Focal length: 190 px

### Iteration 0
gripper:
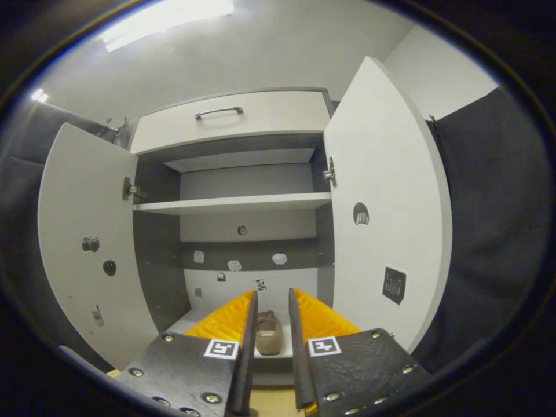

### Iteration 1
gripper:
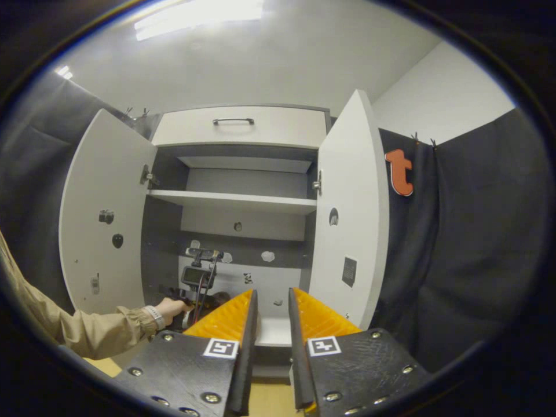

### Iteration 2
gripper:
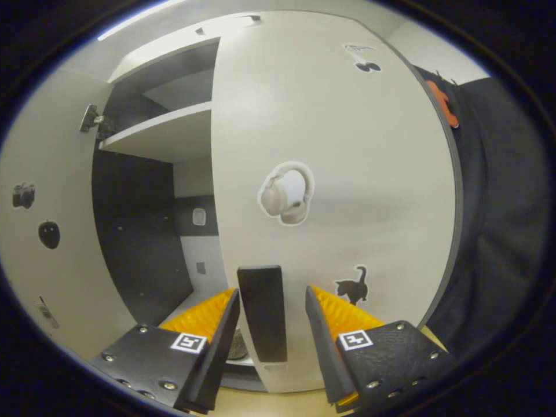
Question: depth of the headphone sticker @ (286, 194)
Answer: about 15.2 cm

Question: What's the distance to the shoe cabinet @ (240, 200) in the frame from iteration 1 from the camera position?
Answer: about 44.9 cm

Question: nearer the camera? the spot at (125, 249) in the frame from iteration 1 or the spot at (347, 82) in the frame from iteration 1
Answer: the spot at (125, 249) in the frame from iteration 1

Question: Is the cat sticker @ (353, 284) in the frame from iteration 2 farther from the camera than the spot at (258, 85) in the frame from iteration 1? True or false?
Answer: false

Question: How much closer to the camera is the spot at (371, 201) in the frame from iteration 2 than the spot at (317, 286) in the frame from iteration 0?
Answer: 45.9 cm

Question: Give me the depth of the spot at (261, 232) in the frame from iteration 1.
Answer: about 70.3 cm

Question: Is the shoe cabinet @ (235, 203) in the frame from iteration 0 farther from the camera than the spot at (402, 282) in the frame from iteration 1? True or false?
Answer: false

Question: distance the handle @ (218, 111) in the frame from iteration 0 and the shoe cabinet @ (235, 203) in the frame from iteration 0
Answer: about 25.1 cm

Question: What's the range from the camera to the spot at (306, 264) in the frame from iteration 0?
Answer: about 62.5 cm

